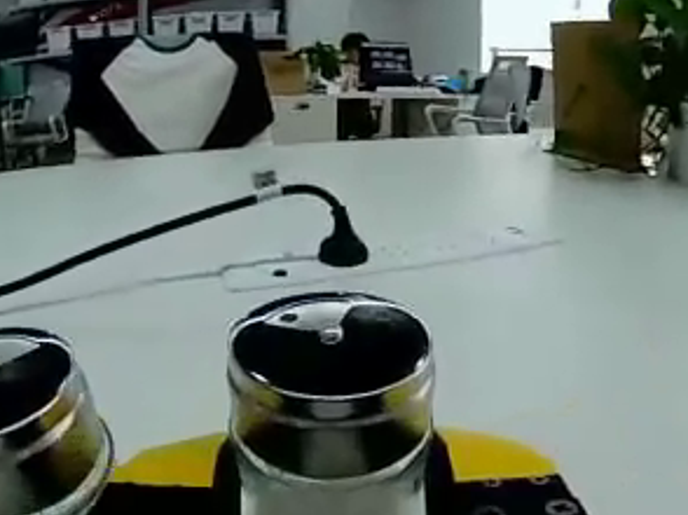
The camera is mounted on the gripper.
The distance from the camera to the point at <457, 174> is 663 millimetres.
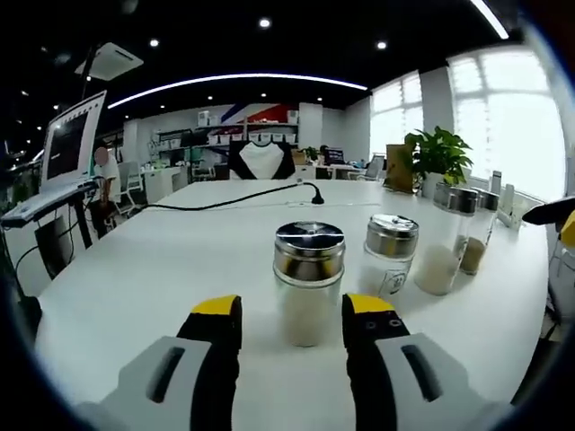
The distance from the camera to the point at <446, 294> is 153 millimetres.
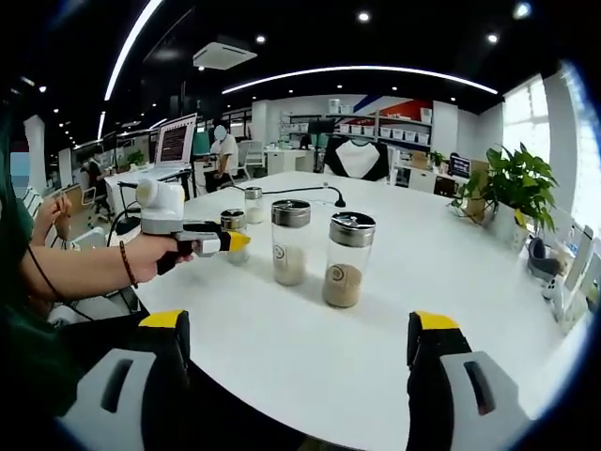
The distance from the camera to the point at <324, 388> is 144 millimetres.
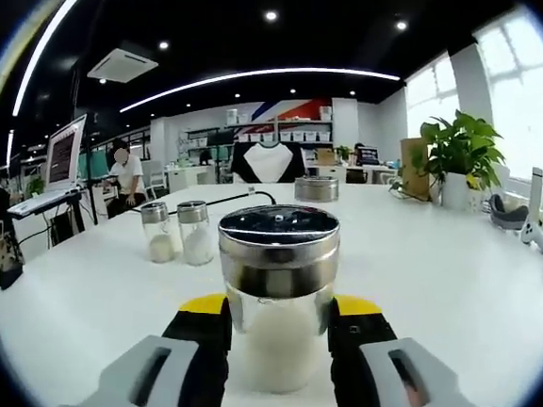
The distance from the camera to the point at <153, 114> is 5109 millimetres.
